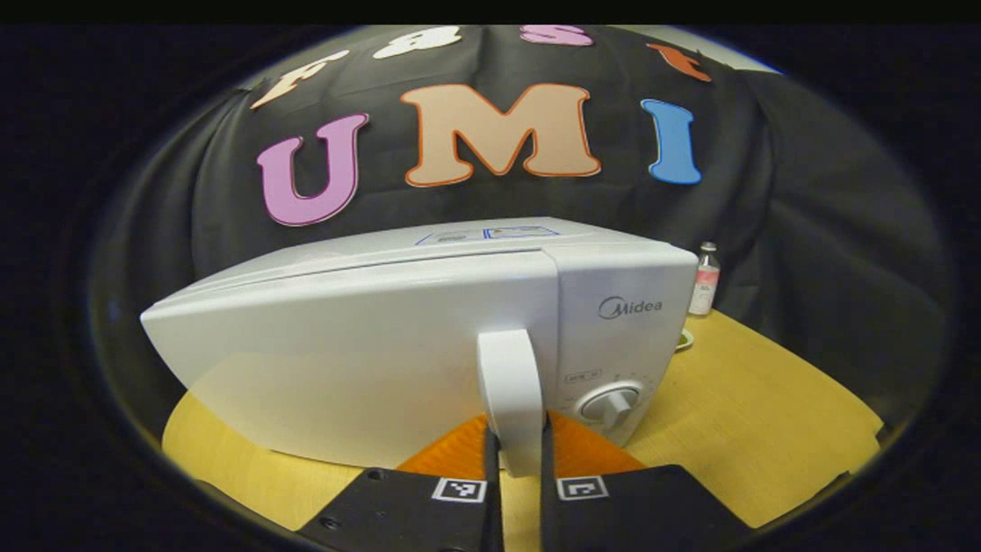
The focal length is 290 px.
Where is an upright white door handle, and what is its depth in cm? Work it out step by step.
Position in the image: (509, 382)
Edge pixels: (486, 407), (542, 396)
Size in the image = √((542 − 486)² + (407 − 396)²) = 57 px
True size ≈ 2.2 cm
Depth = focal length × true size ÷ size in the image = 290 × 2.2 ÷ 57 = 11.2 cm
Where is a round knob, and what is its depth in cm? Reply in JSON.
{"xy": [611, 405], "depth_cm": 14.7}
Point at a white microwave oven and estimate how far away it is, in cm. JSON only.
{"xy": [375, 356], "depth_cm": 12.1}
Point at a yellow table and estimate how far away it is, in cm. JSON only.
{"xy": [754, 409], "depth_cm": 24.0}
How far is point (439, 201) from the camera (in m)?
0.49
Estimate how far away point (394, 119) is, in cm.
39.5
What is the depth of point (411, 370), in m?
0.13
